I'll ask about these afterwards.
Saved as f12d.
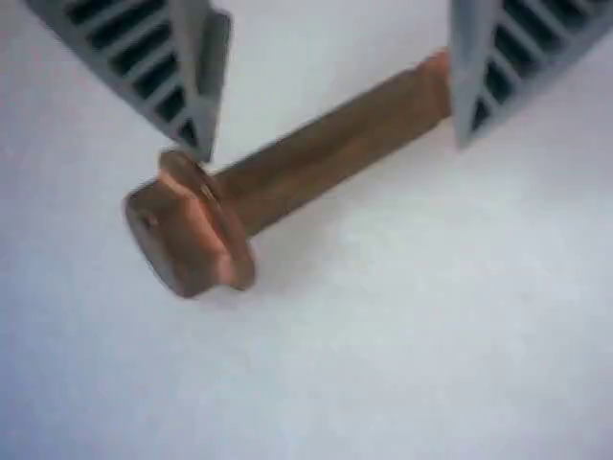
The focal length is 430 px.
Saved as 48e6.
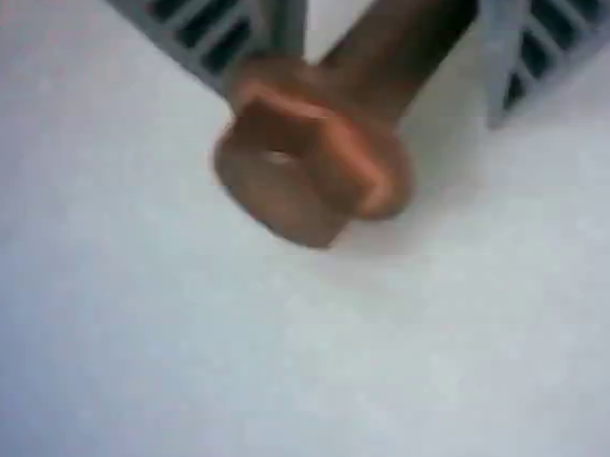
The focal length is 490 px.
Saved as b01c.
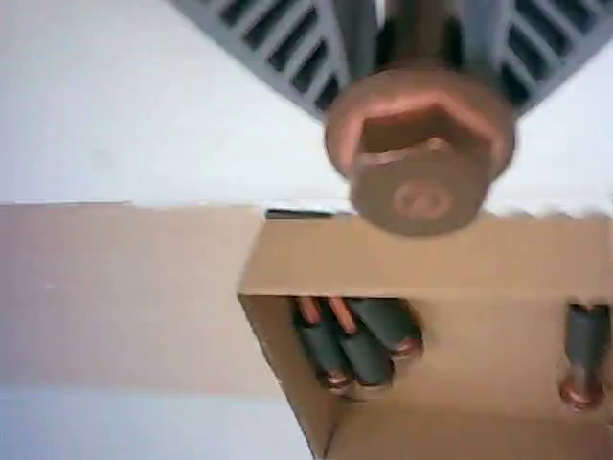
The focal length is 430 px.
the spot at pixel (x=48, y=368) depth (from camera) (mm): 257
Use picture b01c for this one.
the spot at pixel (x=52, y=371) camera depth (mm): 257
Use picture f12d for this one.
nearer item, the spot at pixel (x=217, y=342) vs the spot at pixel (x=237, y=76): spot at pixel (x=237, y=76)
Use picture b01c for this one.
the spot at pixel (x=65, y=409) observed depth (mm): 248
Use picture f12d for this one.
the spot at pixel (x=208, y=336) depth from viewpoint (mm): 174
